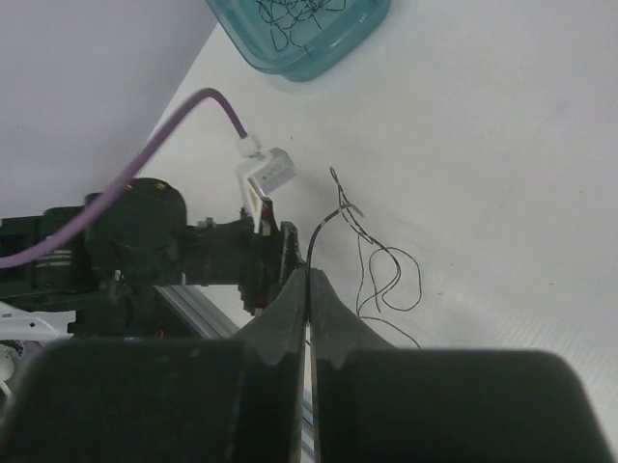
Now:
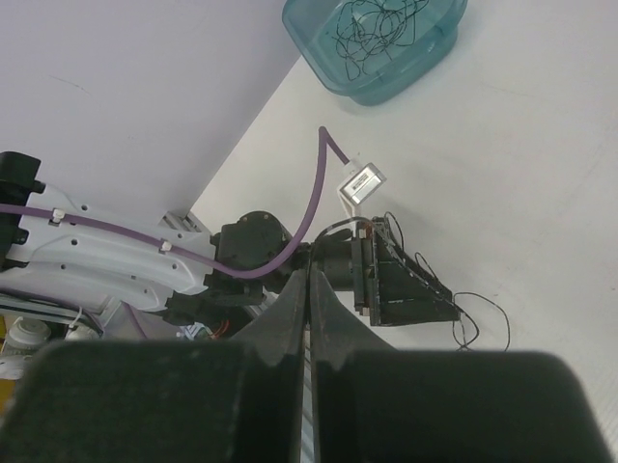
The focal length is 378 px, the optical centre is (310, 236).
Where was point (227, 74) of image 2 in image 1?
[134, 45]
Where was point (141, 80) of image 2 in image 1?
[20, 56]
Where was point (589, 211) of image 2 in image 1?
[530, 202]
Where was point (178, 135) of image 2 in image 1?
[82, 120]
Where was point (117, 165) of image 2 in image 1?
[8, 162]
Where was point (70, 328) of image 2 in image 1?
out of view
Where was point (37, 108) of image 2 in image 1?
out of view
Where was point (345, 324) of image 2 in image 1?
on the gripper
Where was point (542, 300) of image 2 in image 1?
[486, 297]
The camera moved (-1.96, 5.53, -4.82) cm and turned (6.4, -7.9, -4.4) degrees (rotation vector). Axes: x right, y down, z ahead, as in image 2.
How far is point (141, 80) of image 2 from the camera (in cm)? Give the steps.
Same point in image 1: (20, 56)
Lens distortion: small
With the camera's turn undone = (20, 56) rotated by (-6.4, 7.9, 4.4) degrees = (117, 101)
Disparity in x = 117 - 141 = -24 px
Pixels from centre = 117 - 310 = -193 px
Depth = (focal length * move right - pixels from centre * move ahead) / disparity = (378 * (-1.96) - (-193) * (-4.82)) / (-24) = (-740.88 - 930.26) / (-24) = -1671.14 / (-24) = 69.6 cm
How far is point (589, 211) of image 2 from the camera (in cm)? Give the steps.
Same point in image 1: (530, 202)
Lens distortion: small
With the camera's turn undone = (530, 202) rotated by (-6.4, 7.9, 4.4) degrees = (607, 264)
Disparity in y = 264 - 211 = 53 px
Pixels from centre = 264 - 236 = 28 px
Depth = (focal length * move down - pixels from centre * move ahead) / disparity = (378 * 5.53 - 28 * (-4.82)) / 53 = (2090.34 - (-134.96)) / 53 = 2225.3 / 53 = 42.0 cm
